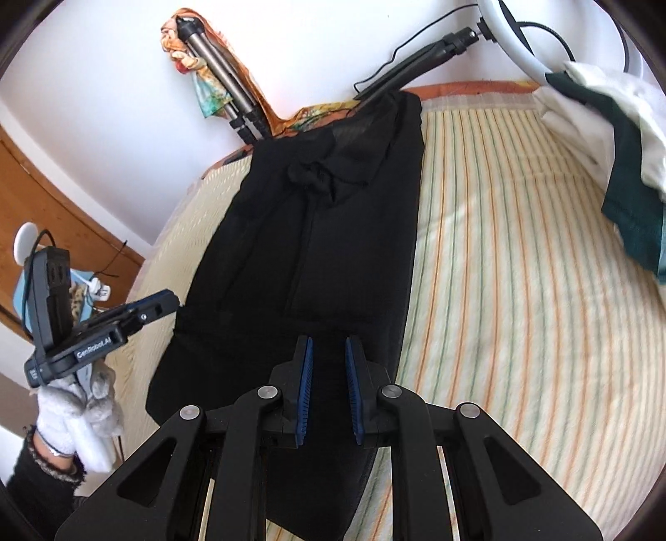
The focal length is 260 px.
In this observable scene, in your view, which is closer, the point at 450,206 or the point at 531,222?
the point at 531,222

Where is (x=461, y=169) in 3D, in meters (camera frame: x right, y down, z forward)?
(0.105, -0.083, 0.167)

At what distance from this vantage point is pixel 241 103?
0.336 m

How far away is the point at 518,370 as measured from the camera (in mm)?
91

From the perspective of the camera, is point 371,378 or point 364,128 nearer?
point 371,378

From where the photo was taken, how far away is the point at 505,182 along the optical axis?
0.466ft

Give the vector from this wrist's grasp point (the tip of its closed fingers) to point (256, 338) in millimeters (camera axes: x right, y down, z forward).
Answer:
(-51, 7, 42)

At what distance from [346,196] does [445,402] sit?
0.540ft

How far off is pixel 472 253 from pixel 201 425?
15.5cm

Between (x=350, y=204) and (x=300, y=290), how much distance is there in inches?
3.07

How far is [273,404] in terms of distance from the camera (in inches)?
2.80

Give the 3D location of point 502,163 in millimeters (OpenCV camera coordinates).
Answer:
(137, -88, 150)

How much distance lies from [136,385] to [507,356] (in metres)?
0.373

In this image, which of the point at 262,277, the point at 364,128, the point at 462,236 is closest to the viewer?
the point at 462,236

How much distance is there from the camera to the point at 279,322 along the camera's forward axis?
0.545 feet

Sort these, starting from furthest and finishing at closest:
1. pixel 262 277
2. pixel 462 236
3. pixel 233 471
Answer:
pixel 262 277
pixel 462 236
pixel 233 471

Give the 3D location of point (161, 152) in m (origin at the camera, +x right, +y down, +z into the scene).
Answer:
(-0.434, -0.322, 0.506)

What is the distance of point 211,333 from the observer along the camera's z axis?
0.622 feet

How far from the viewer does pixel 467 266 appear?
0.132 m

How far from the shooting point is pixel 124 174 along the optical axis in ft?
1.954

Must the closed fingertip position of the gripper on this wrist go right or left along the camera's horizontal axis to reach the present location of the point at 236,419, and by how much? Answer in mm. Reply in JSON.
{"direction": "left", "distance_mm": 27}

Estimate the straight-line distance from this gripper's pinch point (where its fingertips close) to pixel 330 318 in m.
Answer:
0.023

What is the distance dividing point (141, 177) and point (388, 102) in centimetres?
76.1

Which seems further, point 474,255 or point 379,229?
point 379,229

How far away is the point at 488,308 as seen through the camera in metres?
0.114

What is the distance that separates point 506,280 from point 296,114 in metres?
0.414

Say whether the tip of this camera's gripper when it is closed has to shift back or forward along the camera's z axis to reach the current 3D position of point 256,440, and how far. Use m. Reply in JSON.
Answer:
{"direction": "back", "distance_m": 0.075}
